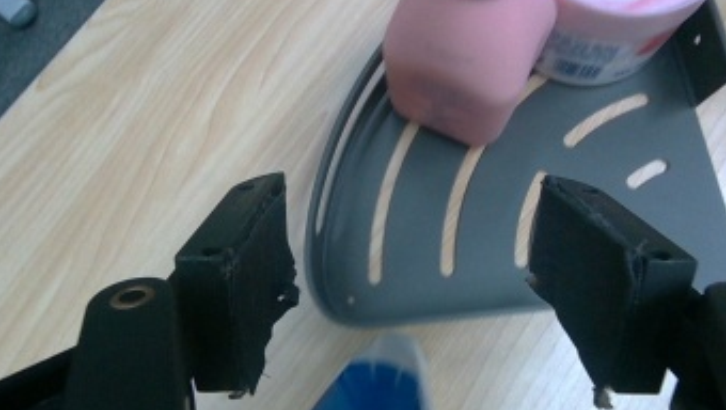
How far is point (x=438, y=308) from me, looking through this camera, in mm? 251 millimeters
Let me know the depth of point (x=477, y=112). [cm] 21.9 centimeters
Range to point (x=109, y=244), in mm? 287 millimeters
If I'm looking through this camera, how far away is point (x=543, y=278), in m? 0.104 meters
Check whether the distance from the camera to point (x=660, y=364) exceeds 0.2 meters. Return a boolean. False
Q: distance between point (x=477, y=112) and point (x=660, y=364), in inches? 6.3 inches
